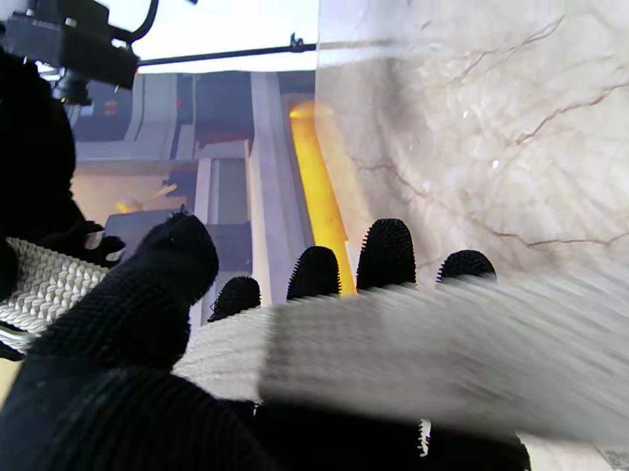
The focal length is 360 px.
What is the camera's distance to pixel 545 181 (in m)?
0.199

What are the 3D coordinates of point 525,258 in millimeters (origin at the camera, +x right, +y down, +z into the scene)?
(123, 13, 218)

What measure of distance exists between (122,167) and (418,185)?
2.027ft

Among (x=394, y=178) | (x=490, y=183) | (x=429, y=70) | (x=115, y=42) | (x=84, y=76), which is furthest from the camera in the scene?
(x=394, y=178)

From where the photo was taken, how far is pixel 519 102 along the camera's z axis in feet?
0.695

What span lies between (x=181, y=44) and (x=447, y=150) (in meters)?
0.854

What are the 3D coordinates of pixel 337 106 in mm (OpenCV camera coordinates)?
(39, -223, 633)

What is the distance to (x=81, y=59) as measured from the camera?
149mm

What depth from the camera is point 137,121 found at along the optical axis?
0.834 meters

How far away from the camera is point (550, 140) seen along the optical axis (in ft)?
0.632

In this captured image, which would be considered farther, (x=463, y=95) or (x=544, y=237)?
(x=463, y=95)

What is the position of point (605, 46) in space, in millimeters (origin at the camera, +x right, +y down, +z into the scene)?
(122, -79, 160)

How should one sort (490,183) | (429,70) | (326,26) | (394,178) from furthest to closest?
(326,26), (394,178), (429,70), (490,183)

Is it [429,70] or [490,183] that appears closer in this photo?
[490,183]

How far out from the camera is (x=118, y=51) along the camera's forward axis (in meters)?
0.163

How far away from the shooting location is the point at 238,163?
75.7 cm

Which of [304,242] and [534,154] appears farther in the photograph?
[304,242]

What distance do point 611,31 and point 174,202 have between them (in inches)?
24.81

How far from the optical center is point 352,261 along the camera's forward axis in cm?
60.5

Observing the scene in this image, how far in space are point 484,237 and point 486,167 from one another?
4.7cm

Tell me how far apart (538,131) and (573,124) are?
2.2 cm

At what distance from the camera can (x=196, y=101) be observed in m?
0.890

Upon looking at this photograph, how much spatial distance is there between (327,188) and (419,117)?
0.402 m
